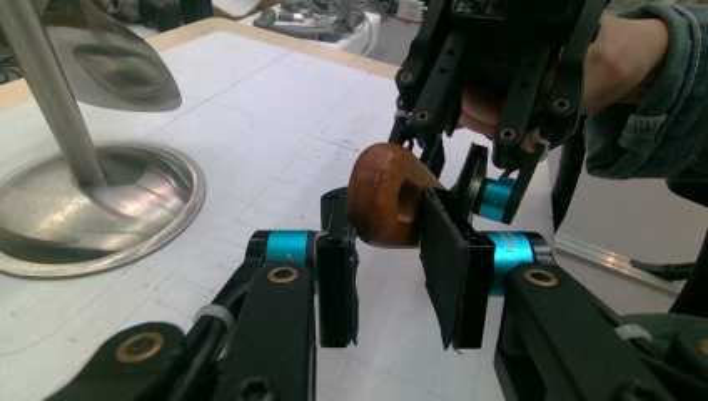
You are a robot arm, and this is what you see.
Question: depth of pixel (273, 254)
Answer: 8.2 cm.

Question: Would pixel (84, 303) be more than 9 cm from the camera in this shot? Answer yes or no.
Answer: Yes.

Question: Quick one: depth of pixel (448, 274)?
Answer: 8.0 cm.

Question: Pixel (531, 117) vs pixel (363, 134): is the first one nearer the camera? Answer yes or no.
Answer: Yes.

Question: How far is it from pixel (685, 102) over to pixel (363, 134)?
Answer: 25.7 cm.

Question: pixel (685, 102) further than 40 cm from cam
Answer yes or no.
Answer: No.

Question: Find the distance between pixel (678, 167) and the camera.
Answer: 25.2 cm.

